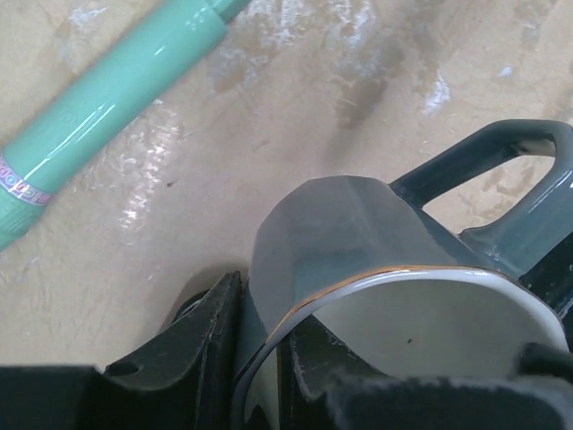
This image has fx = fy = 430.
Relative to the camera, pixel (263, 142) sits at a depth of 26.8 cm.
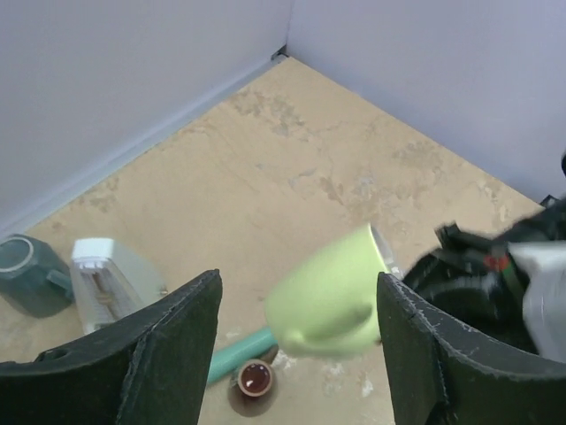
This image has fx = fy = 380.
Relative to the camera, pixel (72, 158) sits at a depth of 66.7 cm.
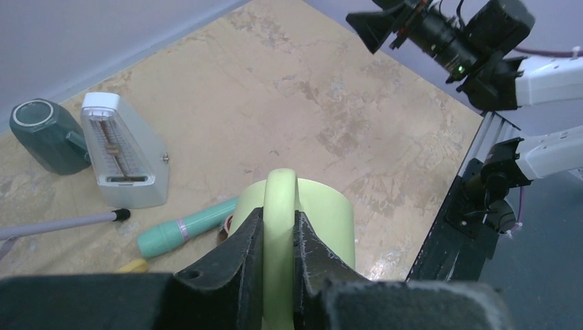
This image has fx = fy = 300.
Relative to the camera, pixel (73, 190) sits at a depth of 48.2 cm.
